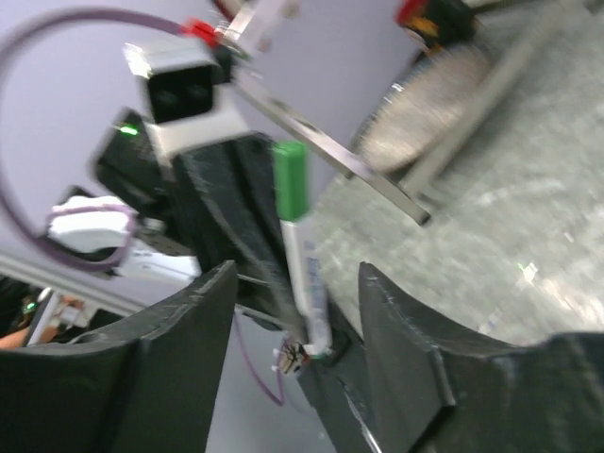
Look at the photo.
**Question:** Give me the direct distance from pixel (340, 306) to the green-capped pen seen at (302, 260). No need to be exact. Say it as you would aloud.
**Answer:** forty-eight centimetres

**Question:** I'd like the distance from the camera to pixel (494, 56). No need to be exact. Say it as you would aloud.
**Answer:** fifty-five centimetres

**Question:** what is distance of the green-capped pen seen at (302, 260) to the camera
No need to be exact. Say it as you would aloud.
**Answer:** sixteen centimetres

